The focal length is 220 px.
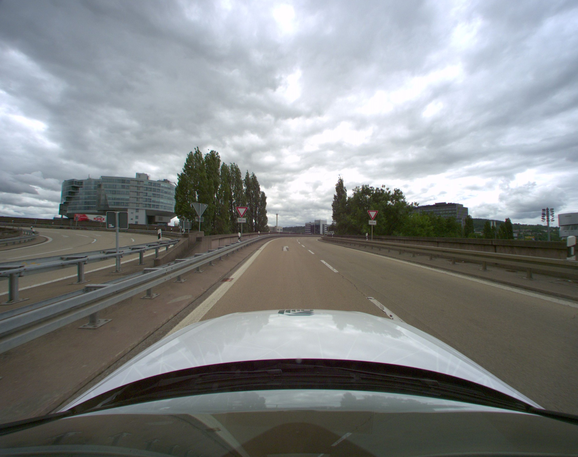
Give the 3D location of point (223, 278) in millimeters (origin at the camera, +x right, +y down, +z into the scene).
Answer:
(-2191, 1604, 6818)

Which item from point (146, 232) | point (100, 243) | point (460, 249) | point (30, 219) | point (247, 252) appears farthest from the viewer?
point (30, 219)

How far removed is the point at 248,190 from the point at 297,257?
5025cm

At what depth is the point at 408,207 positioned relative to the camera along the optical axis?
2839cm

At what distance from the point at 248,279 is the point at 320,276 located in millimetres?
2254

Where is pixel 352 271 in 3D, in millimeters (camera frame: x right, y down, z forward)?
(2155, 1554, 7791)

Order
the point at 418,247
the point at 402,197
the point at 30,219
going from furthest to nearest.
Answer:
the point at 30,219 > the point at 402,197 > the point at 418,247

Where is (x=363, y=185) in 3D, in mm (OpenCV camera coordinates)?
(9403, -5528, 28775)

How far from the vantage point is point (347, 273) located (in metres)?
7.44

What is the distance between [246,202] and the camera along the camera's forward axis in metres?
52.3

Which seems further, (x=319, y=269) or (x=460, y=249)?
(x=460, y=249)

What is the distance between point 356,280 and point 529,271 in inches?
197

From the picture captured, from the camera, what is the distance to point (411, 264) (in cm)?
914

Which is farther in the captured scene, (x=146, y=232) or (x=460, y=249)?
(x=146, y=232)

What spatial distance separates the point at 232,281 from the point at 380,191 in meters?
28.7

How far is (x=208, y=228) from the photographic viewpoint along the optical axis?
115 ft

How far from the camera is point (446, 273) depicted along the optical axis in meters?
7.05

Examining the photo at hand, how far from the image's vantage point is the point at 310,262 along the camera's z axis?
32.0ft

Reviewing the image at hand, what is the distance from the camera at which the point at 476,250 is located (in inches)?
346

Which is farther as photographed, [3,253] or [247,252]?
[3,253]

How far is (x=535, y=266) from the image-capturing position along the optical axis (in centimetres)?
559

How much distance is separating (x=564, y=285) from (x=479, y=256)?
6.92 feet

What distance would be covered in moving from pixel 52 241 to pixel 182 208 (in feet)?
46.1
